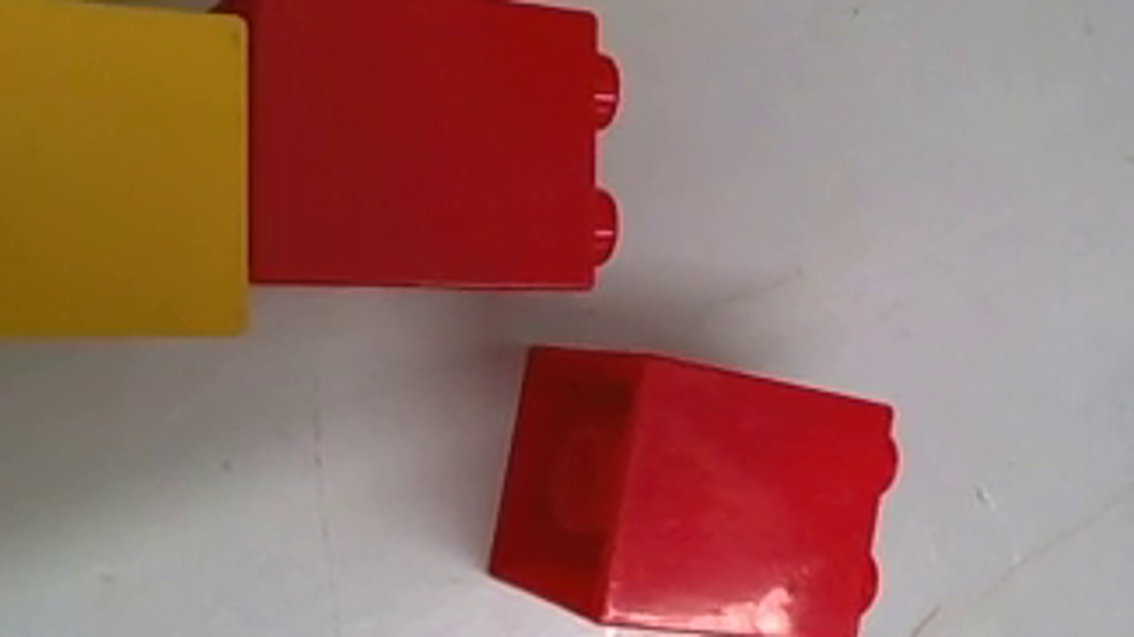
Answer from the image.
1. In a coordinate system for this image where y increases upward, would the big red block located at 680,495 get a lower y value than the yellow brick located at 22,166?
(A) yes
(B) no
A
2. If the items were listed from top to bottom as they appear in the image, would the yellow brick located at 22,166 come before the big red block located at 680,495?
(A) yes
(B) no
A
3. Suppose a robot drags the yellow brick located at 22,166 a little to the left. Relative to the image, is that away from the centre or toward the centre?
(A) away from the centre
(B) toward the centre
A
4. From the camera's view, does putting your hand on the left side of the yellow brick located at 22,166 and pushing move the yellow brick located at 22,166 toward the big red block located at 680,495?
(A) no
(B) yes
B
